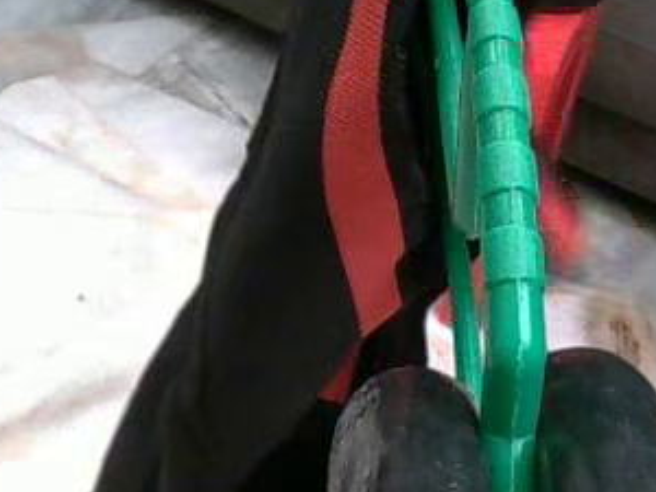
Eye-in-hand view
How far back from the lens is pixel 147,202?
A) 4.5 feet
B) 8.7 feet
=> A
Looking at this photo, what's the depth of pixel 178,99?
A) 9.6 feet
B) 5.2 feet
=> B
Let me know whether pixel 534,401 is farther from the camera than 0.4 feet.
A) Yes
B) No
=> B
